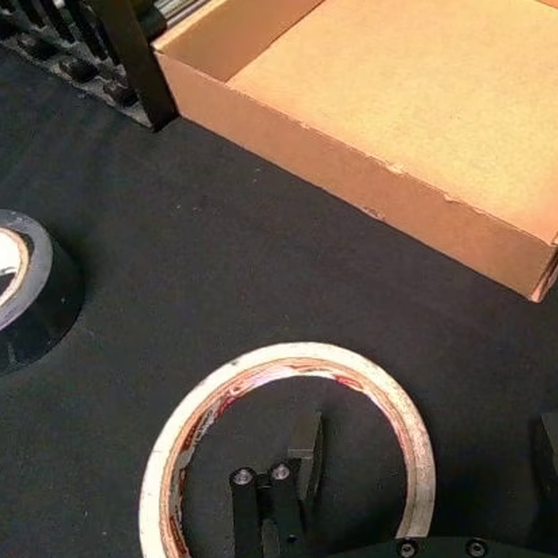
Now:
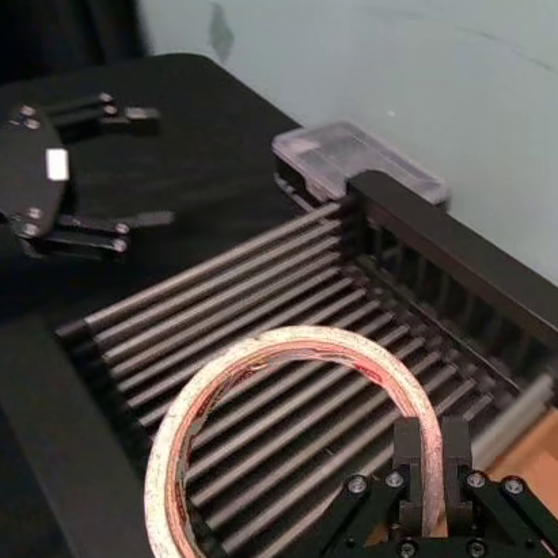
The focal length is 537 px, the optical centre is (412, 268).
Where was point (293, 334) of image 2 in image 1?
moved
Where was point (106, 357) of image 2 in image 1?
out of view
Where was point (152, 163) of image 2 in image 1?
out of view
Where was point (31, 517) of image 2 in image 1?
out of view
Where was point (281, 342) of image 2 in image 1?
moved
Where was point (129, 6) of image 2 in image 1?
out of view
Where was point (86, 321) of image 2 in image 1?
out of view
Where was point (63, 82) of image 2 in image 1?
out of view
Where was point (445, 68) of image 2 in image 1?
out of view
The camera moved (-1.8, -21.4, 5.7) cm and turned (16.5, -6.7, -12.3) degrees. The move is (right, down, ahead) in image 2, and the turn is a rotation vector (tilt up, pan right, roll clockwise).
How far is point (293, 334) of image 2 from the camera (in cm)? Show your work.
Same point in image 1: it moved, so can't triangulate
Depth ≈ 19.0 cm
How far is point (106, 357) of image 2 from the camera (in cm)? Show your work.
Same point in image 1: out of view, so can't triangulate
Depth ≈ 31.3 cm
